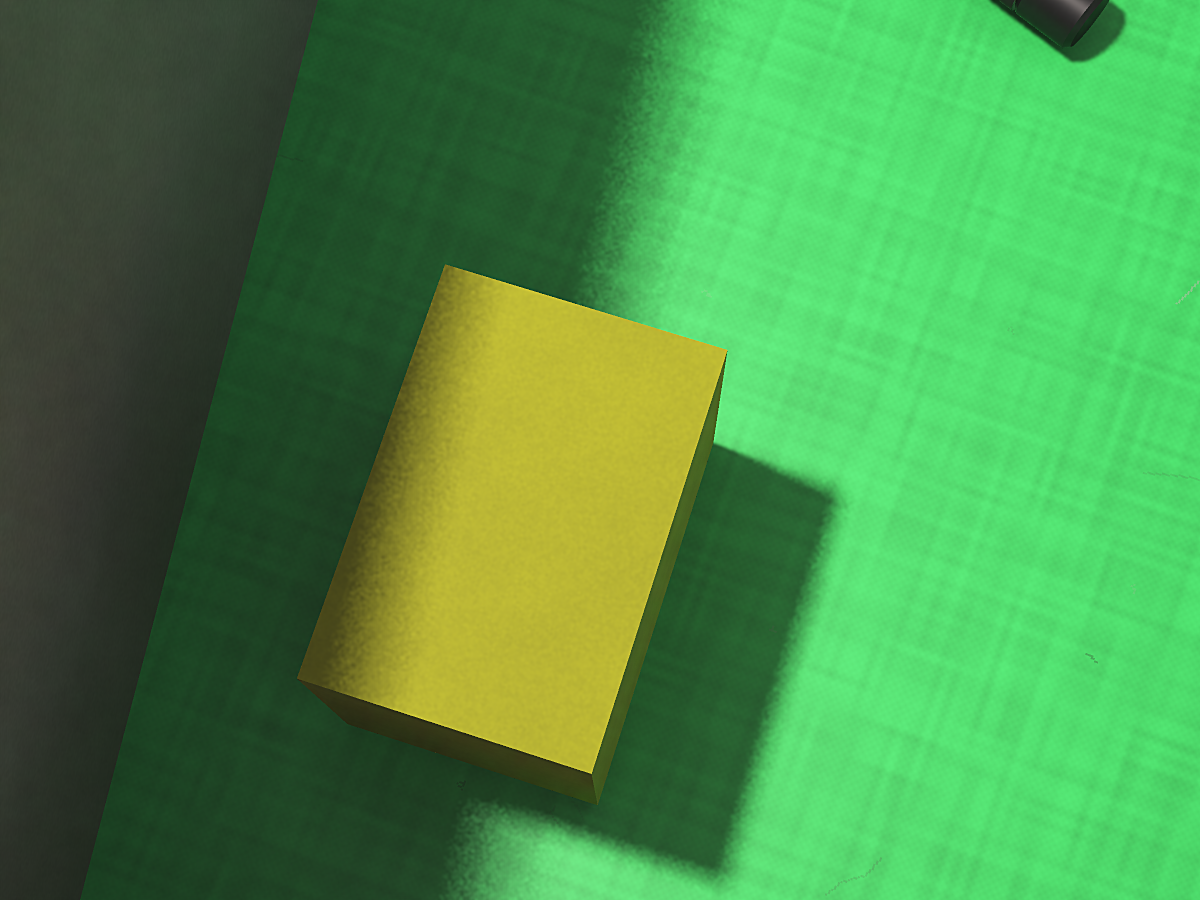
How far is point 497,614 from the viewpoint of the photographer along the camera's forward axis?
288 millimetres

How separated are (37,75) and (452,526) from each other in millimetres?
85

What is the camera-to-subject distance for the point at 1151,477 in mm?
345

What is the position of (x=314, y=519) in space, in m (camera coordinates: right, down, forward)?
(-0.047, 0.011, 0.345)

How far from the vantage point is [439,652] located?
287 mm

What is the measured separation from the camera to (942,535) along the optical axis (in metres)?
0.34

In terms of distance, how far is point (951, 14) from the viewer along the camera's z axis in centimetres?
36.6

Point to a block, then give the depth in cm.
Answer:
[517, 533], 29.1 cm

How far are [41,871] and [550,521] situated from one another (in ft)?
0.30

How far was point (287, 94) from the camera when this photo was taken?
36.0 cm

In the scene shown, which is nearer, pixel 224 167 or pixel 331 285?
pixel 224 167

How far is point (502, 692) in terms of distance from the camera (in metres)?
0.28

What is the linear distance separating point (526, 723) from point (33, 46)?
0.11 m

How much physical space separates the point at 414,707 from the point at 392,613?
0.01 metres

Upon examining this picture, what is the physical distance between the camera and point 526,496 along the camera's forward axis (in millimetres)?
292

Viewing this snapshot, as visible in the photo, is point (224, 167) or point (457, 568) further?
point (224, 167)

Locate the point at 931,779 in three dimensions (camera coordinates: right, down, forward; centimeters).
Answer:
(5.3, 5.2, 33.4)
